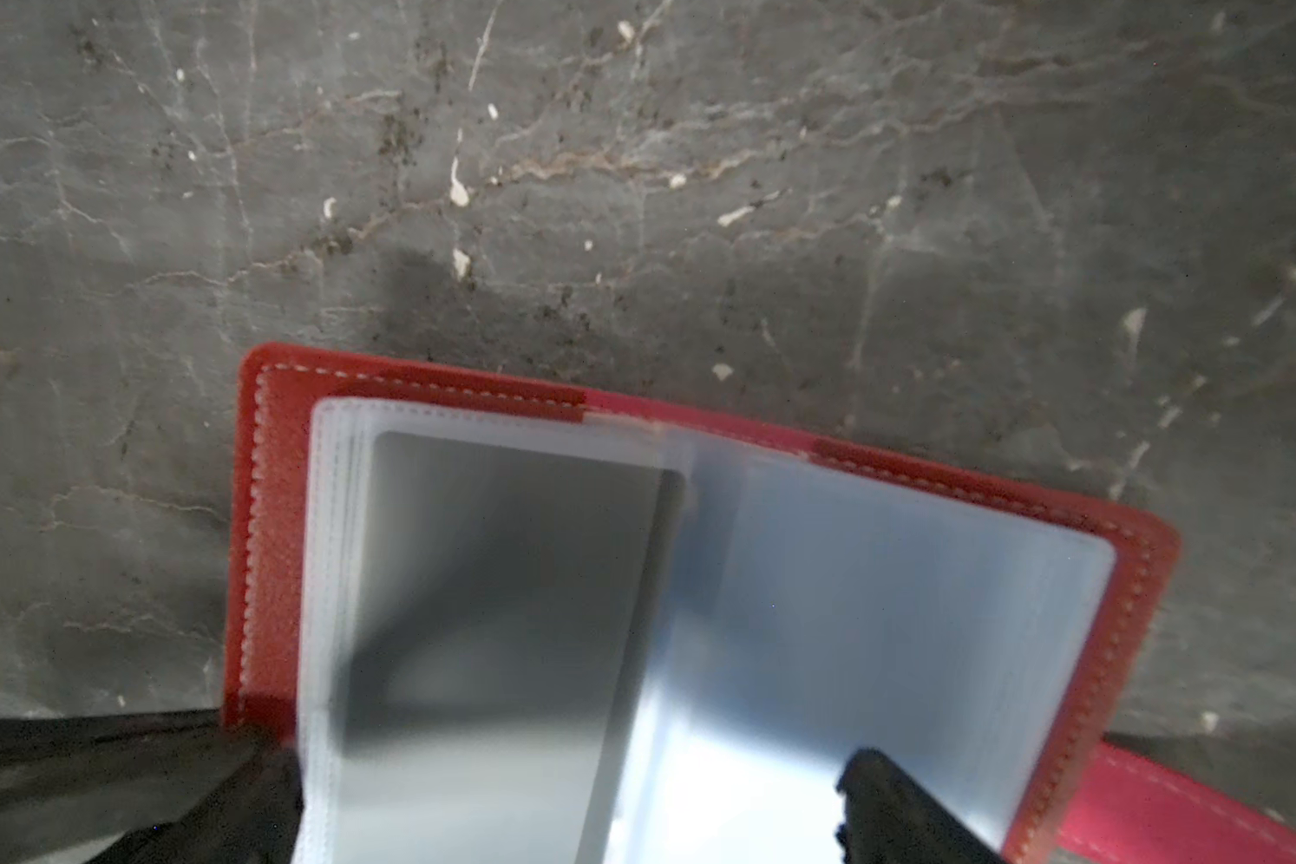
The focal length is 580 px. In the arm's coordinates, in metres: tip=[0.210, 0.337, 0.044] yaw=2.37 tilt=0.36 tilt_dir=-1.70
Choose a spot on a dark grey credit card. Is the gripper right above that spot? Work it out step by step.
Dark grey credit card: pixel (499, 643)
Where the gripper would land: (587, 715)
Gap right in the picture ≈ -0.015 m
Gap up in the picture ≈ 0.014 m
Picture right, in the arm's axes = (cos(yaw), sin(yaw)) = (cos(2.37), sin(2.37)) = (-0.717, 0.697)
Picture up, in the arm's axes = (-sin(yaw), cos(yaw)) = (-0.697, -0.717)
Move = gap right * picture right + gap up * picture up = -0.015 * (-0.717, 0.697) + 0.014 * (-0.697, -0.717) = (0.001, -0.020) m
Goal = tip + move = (0.210, 0.337) + (0.001, -0.020) = (0.211, 0.317) m
Distance to move = sqrt(0.001^2 + (-0.020)^2) = 0.02002 m
Lined up (within 0.02 m)? 0.02002 >= 0.02, so no
